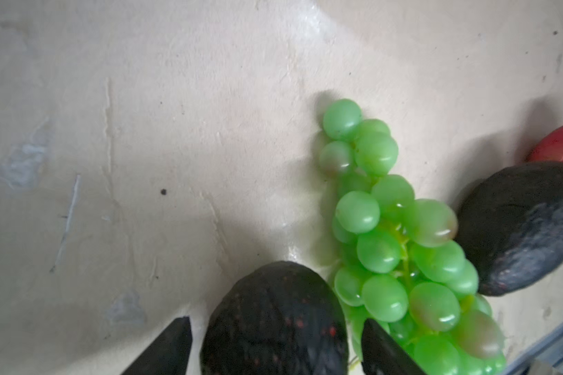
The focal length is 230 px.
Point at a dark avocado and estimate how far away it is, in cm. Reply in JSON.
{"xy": [274, 354], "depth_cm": 7.7}
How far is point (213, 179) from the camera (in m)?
0.114
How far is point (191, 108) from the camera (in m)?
0.107
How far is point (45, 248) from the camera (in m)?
0.097
